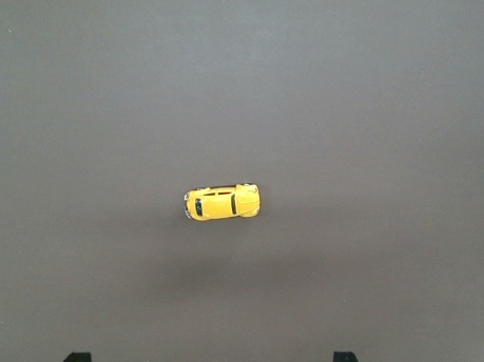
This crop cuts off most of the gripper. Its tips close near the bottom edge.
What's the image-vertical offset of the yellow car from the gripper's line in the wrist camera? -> 2.8 centimetres up
